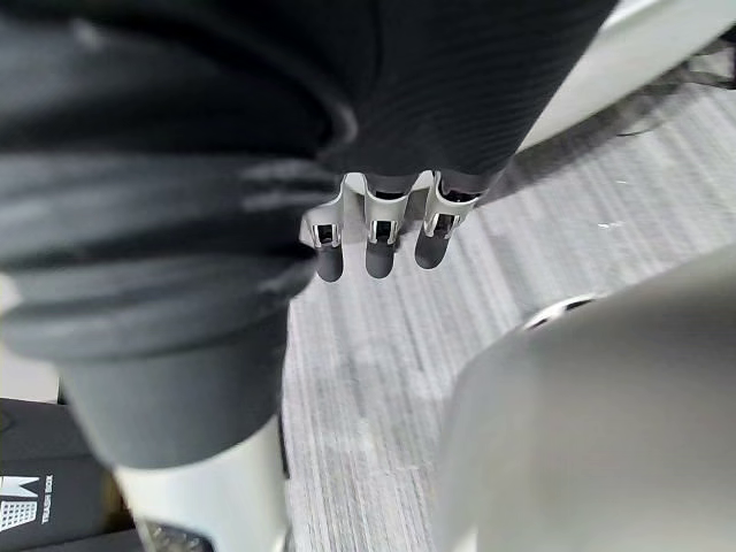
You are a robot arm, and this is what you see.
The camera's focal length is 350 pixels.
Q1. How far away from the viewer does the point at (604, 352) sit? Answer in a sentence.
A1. I'd say 0.17m.

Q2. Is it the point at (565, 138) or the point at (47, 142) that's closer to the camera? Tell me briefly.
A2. Looks like the point at (47, 142).

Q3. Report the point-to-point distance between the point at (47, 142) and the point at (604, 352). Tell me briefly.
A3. Just about 0.21m.

